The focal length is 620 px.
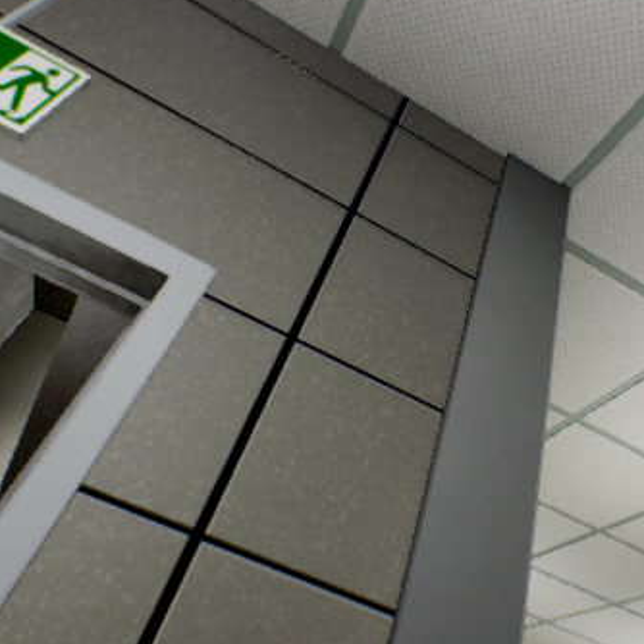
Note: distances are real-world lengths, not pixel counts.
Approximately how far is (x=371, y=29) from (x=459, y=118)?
438mm

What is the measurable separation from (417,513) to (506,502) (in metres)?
0.24

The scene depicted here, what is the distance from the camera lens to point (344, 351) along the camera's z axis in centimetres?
157

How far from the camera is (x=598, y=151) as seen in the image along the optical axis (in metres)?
2.13

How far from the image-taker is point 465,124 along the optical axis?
2.23m

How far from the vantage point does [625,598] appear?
4.94 m

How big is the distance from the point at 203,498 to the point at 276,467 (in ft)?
0.53

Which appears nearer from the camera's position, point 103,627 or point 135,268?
point 103,627

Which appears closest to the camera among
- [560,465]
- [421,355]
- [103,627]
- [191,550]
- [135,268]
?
[103,627]

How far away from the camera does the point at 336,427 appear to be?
4.78 ft

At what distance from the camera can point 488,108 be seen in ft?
7.07

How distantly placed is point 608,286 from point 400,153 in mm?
1187

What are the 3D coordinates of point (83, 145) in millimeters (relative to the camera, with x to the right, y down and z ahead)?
(-566, -436, 1634)

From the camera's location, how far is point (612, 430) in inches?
130

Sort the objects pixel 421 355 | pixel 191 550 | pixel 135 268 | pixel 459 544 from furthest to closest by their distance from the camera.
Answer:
pixel 421 355, pixel 135 268, pixel 459 544, pixel 191 550

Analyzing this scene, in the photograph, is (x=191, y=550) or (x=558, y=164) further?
(x=558, y=164)

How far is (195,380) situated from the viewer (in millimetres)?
1407

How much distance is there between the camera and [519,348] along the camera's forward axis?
1744mm

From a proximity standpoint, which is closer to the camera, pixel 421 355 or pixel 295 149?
pixel 421 355

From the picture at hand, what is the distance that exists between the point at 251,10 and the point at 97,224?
3.65ft

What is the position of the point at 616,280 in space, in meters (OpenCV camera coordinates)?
(1.29, -0.18, 2.51)

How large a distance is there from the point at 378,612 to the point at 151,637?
428 millimetres

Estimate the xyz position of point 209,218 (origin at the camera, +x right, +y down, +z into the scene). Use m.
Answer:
(-0.27, -0.27, 1.65)
